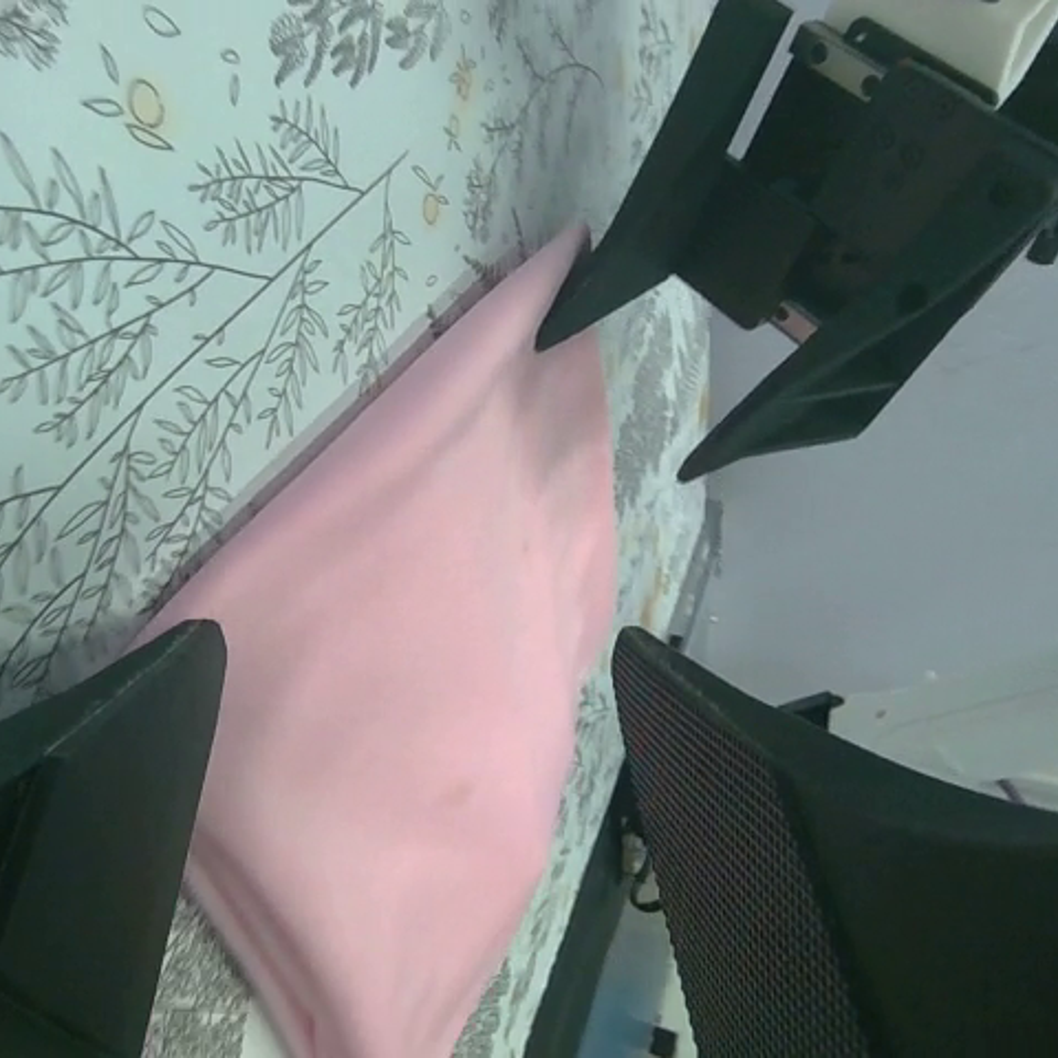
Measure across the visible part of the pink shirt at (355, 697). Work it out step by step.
Real size ≈ 17.9 cm
Edge pixels: (271, 1014), (456, 322)
Size in pixels = √((456 − 271)² + (1014 − 322)²) = 716 px
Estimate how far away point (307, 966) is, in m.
0.190
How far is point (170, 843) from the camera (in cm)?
12.4
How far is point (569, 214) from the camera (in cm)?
33.9
